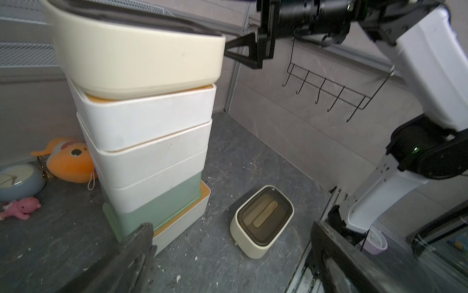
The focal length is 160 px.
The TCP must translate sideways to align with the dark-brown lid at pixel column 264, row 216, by 8.8 cm right.
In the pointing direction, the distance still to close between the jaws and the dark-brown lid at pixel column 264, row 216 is 26.5 cm.
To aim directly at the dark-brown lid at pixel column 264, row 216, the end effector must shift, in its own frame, down.
